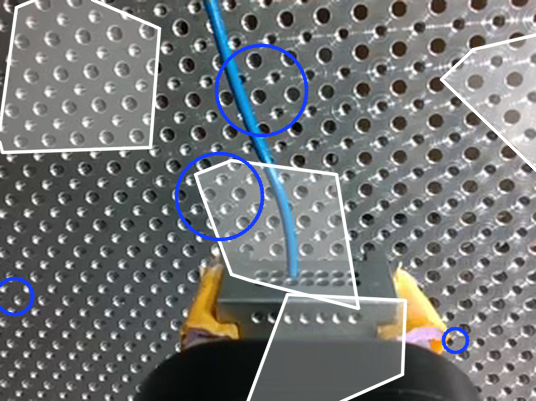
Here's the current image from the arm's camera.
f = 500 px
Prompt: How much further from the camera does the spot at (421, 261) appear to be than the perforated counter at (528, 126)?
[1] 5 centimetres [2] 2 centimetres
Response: [1]

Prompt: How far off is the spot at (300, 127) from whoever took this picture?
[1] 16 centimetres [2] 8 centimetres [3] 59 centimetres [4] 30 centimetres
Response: [4]

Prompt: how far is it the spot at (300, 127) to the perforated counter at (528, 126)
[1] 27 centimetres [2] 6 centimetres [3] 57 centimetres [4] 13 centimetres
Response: [4]

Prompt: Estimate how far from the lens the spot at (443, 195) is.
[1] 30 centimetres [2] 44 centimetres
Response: [1]

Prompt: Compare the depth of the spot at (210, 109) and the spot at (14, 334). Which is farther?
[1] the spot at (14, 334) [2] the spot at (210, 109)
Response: [1]

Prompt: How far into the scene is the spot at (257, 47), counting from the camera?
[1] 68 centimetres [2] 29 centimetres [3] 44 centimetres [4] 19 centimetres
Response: [2]

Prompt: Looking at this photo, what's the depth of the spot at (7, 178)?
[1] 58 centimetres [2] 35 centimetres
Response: [2]

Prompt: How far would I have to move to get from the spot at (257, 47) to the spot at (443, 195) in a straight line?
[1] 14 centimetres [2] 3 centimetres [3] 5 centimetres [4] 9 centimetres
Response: [1]

